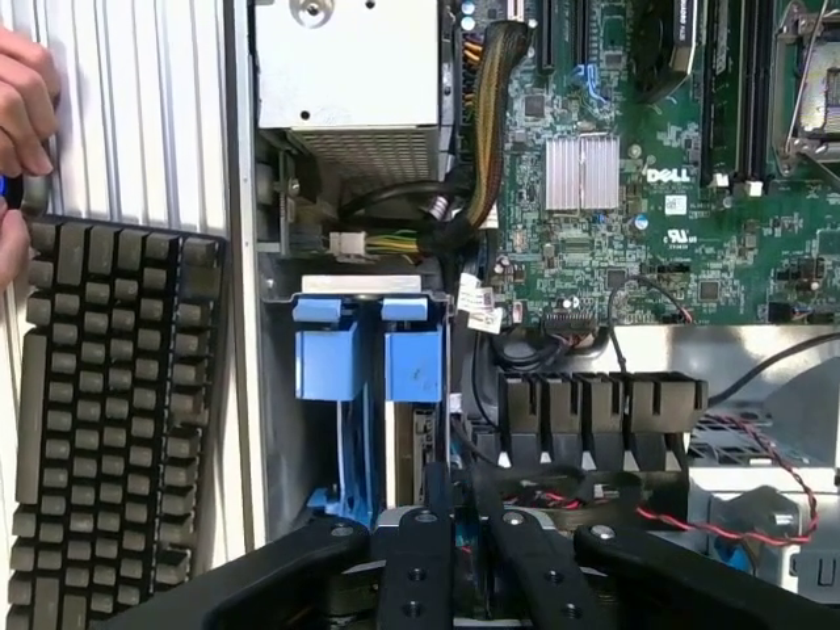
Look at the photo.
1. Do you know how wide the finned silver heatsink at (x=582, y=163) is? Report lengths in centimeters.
4.4 centimeters
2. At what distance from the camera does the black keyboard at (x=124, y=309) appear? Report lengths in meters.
Roughly 0.325 meters.
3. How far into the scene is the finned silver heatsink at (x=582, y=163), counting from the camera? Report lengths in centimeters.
Somewhere near 31.2 centimeters.
